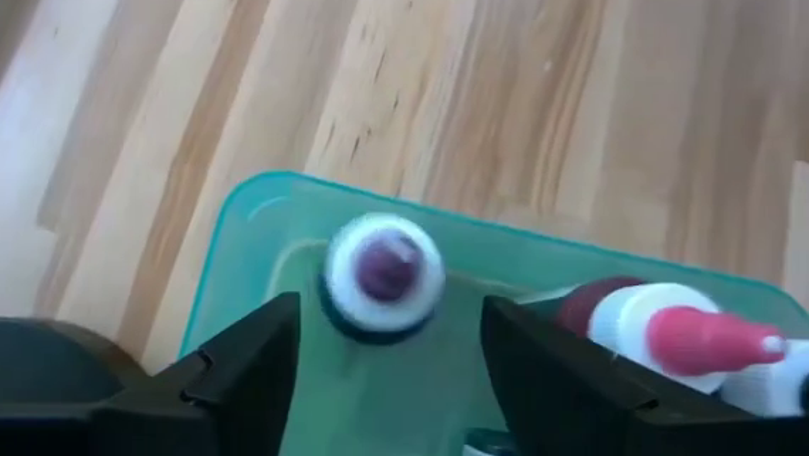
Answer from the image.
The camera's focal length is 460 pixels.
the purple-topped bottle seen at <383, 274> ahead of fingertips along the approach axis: 2.0 in
